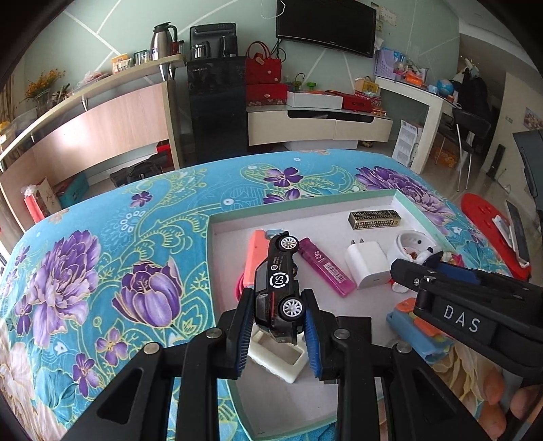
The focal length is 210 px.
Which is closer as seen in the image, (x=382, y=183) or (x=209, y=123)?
(x=382, y=183)

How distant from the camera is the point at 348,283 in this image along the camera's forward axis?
196 millimetres

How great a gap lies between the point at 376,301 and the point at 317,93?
1.55 metres

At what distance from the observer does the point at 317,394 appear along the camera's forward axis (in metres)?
0.13

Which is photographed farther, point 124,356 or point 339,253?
point 339,253

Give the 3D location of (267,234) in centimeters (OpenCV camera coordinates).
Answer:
(-0.7, -0.5, 20.8)

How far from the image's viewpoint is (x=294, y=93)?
3.717 feet

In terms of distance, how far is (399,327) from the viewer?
14.8cm

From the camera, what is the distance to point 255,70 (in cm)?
104.5

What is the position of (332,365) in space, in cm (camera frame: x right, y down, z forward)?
(2.0, 4.4, 6.1)

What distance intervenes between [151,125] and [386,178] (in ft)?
4.38

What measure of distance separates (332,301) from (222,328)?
137 millimetres

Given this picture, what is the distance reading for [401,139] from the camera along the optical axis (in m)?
1.39

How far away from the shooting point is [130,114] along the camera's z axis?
0.89 m

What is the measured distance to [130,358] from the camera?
0.14 meters

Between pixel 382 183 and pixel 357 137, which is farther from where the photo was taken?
pixel 357 137

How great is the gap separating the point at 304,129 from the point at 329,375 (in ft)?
4.83
